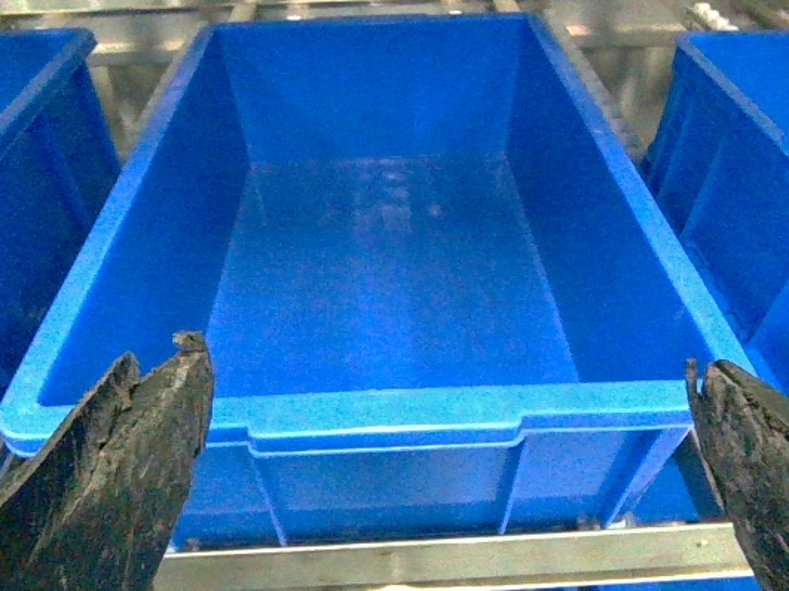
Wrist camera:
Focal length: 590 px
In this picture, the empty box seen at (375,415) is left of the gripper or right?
Left, as far as I can tell.
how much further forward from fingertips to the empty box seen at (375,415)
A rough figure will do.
11 cm forward.
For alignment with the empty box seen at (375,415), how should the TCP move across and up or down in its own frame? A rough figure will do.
It's 2 cm left and 13 cm down in the gripper's frame.
